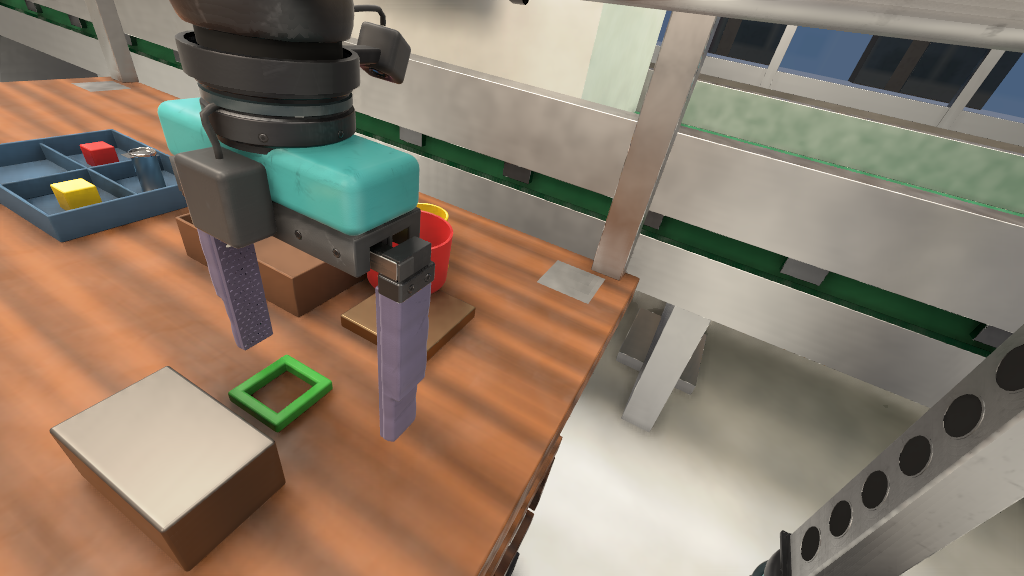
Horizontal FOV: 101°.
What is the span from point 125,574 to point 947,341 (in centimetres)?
122.8

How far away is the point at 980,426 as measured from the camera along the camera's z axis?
0.56 meters

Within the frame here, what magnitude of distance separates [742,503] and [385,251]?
1.45m

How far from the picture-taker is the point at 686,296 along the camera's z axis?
1038 millimetres

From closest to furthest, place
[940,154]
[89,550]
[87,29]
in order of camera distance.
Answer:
1. [89,550]
2. [940,154]
3. [87,29]

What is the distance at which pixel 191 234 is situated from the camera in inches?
16.23

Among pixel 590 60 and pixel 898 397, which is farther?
pixel 898 397

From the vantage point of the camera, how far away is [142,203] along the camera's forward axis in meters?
0.47

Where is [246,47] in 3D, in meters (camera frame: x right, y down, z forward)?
(-0.101, -0.091, 0.161)

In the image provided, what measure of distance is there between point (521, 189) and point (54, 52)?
7.863ft

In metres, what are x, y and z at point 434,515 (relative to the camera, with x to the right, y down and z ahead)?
(-0.049, 0.143, 0.266)

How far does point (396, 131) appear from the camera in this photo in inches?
49.73

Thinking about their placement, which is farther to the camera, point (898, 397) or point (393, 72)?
point (898, 397)

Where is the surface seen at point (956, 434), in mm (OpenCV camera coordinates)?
(619, 204, 589)

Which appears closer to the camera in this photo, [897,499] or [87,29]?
[897,499]

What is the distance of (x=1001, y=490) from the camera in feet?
1.83

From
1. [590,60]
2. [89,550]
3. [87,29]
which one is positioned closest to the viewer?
[89,550]

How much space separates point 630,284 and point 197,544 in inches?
18.19

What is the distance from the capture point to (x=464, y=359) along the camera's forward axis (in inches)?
14.98

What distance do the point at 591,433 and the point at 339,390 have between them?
118.7 cm

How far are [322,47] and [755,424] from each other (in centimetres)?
175.8

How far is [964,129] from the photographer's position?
295.6 cm

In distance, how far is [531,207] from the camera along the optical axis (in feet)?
3.71
